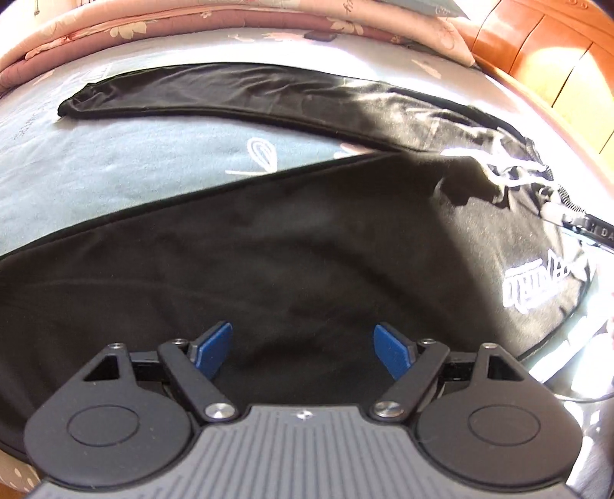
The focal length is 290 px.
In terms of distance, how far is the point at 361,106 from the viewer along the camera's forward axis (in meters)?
0.376

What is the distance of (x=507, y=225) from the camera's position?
0.871ft

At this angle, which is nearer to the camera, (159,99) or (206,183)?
(206,183)

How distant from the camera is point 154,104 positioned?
30.1 cm

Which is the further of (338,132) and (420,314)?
(338,132)

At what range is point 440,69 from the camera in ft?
2.134

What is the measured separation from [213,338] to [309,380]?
0.243 ft

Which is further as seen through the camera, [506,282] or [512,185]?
[512,185]

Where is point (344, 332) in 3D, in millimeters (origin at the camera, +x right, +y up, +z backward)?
(26, -48, -181)

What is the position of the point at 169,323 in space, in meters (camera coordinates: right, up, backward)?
(-0.086, -0.042, -0.167)

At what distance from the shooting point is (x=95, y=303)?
16.2cm

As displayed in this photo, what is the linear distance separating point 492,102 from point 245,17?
2.532ft

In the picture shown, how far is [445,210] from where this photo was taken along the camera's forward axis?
263 millimetres

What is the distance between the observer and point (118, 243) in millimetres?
187

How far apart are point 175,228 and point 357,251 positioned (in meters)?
0.140

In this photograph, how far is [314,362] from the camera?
17.0 cm

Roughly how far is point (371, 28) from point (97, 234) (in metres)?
1.036
